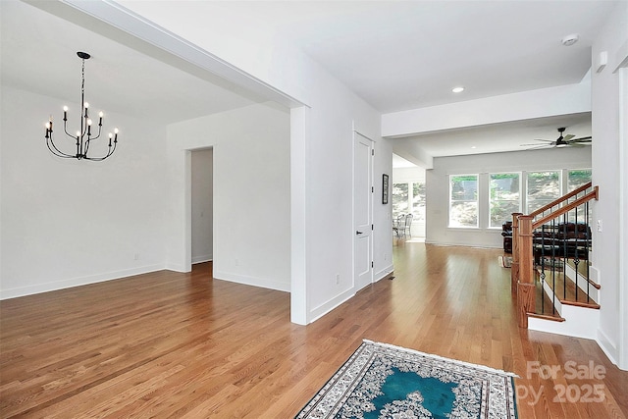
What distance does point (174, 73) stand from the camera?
11.9 feet

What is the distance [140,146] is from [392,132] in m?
4.54

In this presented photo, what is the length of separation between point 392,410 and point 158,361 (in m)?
1.84

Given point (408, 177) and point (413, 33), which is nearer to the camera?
point (413, 33)

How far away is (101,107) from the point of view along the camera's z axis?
4.92 meters

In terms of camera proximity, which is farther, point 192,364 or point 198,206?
point 198,206

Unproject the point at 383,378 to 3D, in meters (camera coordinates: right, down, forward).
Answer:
(0.50, 1.22, 2.24)

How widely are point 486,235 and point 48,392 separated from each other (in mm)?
10099

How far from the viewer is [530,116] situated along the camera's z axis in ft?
13.8

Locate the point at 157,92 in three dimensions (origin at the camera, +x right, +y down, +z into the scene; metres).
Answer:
(-2.18, -1.62, 4.30)

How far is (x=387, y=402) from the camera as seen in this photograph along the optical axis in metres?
1.96

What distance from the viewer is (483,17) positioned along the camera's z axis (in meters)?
2.59

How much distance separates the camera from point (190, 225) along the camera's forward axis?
593cm

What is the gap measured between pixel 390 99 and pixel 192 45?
3.21 meters

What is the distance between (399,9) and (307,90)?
1.16 meters

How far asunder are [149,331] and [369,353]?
85.9 inches

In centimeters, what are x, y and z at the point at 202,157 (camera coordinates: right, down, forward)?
(-241, -112, 668)

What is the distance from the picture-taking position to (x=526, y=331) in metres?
3.07

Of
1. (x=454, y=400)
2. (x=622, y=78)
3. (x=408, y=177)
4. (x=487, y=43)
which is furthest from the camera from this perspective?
(x=408, y=177)

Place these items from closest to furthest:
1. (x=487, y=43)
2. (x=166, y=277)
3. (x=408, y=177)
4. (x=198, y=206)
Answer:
(x=487, y=43), (x=166, y=277), (x=198, y=206), (x=408, y=177)

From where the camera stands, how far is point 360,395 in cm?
203

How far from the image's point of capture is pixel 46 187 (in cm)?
452

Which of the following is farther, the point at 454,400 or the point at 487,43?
the point at 487,43
